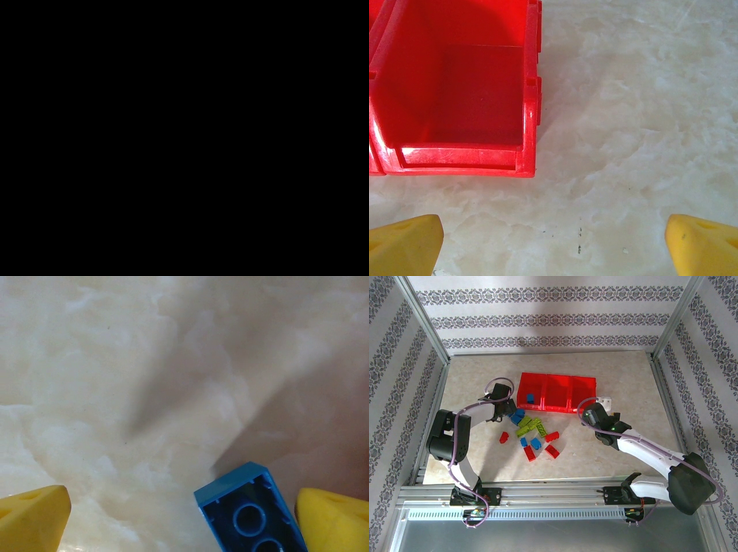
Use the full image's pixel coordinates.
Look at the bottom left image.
Prompt: Across and up/down, how far is the upturned blue brick at (253, 514) from where the TCP is pointing in centimeters? Leave out the unit. Count right and down as positive.
Response: 3.0, 0.7

